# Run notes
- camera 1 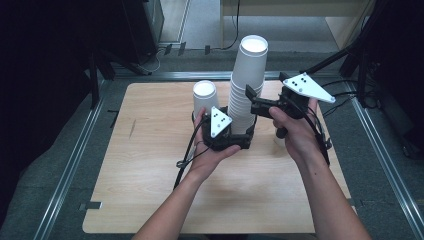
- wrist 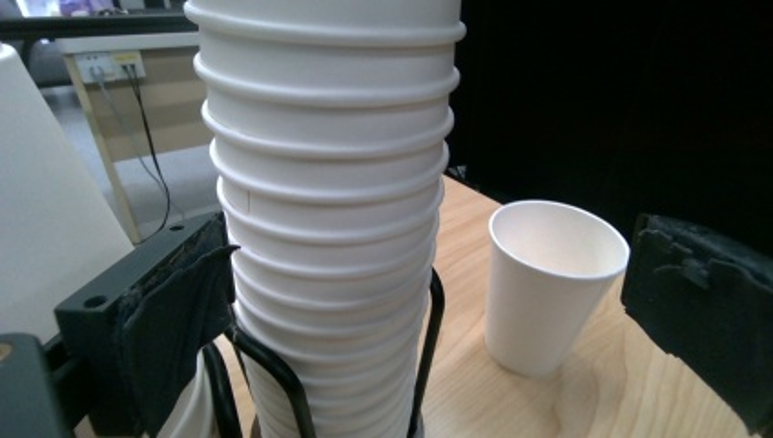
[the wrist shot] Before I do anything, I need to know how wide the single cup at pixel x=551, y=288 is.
2.8 in
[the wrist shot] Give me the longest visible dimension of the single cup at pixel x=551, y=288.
4.9 in
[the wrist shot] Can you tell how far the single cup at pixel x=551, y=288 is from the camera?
9.2 in
